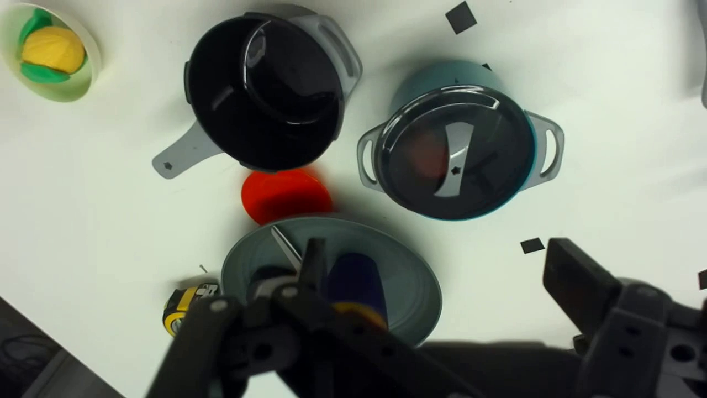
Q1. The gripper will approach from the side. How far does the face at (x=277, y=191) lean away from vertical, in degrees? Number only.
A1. 87

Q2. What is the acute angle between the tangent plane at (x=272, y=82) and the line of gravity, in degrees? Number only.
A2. 82

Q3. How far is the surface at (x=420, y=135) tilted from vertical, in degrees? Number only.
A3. 84

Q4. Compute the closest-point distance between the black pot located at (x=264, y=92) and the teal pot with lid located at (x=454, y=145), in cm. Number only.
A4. 2

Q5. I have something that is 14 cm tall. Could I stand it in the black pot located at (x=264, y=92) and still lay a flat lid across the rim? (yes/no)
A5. no

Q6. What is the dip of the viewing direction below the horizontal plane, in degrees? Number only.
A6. 57

